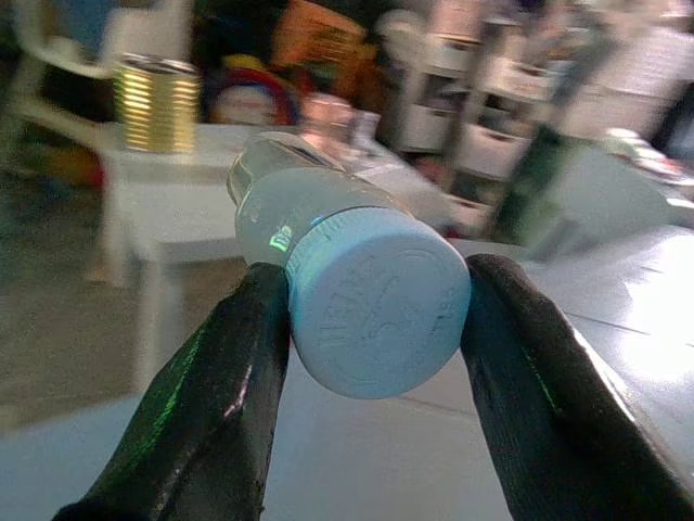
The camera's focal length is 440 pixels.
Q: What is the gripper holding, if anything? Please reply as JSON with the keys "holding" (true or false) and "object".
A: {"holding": true, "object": "clear bottle or jar with a pale blue lid"}
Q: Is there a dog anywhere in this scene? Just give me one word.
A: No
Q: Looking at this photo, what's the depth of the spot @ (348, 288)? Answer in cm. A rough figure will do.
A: 8
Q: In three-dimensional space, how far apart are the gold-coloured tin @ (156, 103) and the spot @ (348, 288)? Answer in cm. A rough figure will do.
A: 94
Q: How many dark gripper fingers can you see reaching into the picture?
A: There are two dark gripper fingers.
